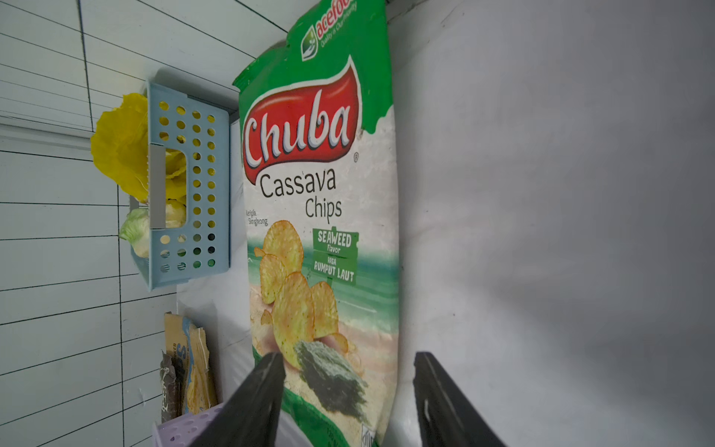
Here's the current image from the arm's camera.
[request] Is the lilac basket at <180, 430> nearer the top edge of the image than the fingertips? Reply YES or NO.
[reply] NO
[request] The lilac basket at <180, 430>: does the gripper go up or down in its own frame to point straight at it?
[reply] down
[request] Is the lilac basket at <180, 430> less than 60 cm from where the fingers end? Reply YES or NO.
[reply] YES
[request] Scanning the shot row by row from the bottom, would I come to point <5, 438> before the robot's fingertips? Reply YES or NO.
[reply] YES
